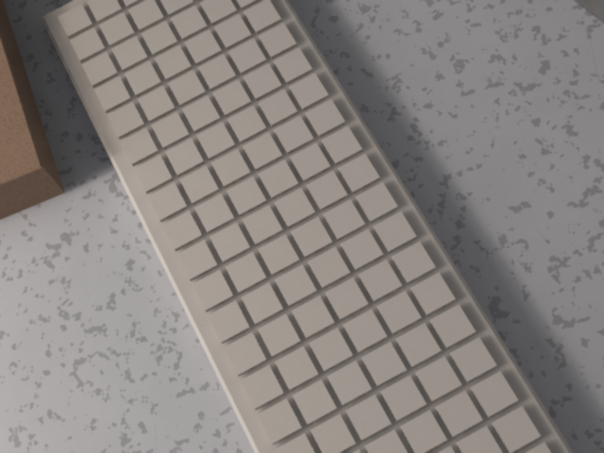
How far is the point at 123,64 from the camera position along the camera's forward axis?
0.578m

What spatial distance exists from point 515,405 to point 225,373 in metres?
0.141

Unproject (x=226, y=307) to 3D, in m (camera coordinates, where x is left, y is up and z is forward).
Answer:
(0.038, -0.040, 0.515)

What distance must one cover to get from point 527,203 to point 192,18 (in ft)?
0.703

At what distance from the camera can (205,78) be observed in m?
0.567

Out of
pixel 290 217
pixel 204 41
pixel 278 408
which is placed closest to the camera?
pixel 278 408

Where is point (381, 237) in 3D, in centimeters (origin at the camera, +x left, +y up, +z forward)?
(-4.0, -0.5, 51.7)

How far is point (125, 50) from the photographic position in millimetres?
582

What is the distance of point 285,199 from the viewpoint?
20.96 inches

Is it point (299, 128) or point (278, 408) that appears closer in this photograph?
point (278, 408)

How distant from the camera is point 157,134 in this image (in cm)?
55.8

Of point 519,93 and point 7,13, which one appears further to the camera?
point 7,13

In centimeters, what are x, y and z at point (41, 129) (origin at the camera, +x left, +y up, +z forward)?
(14.7, 5.4, 57.8)

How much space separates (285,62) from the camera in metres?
0.563

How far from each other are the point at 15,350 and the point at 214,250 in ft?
0.390

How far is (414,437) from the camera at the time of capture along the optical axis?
477 mm

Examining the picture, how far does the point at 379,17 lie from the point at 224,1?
8.9 centimetres

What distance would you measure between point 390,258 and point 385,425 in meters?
0.085

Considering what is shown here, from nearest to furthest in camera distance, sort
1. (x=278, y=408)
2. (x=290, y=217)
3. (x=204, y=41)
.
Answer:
(x=278, y=408) → (x=290, y=217) → (x=204, y=41)

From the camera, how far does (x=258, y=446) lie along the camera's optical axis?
19.26 inches

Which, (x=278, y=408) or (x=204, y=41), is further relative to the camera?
(x=204, y=41)

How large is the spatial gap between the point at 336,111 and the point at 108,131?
5.01 inches

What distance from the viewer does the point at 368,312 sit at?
0.503 metres
